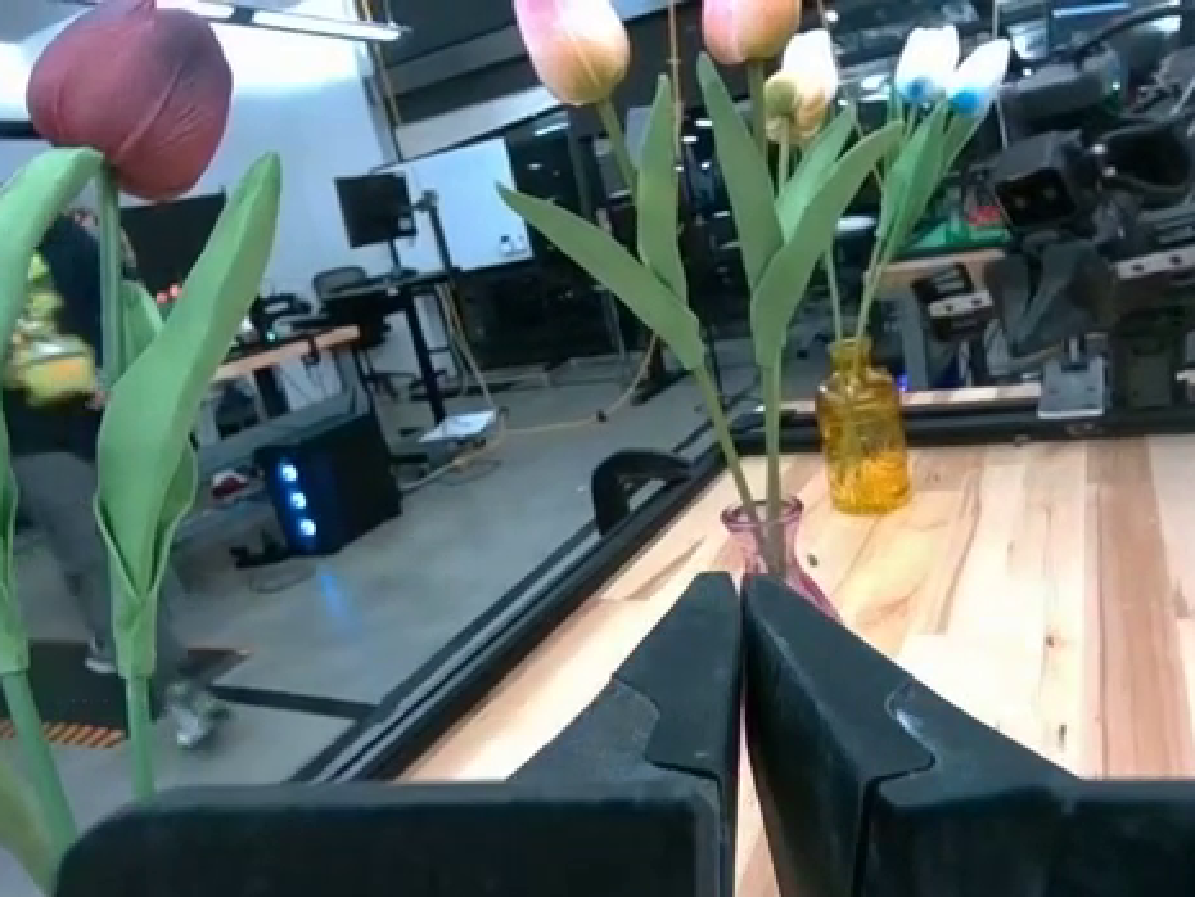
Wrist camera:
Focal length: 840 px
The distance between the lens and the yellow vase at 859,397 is 24 in.
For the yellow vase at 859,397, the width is 2 in.
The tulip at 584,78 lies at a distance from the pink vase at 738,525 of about 8 in.
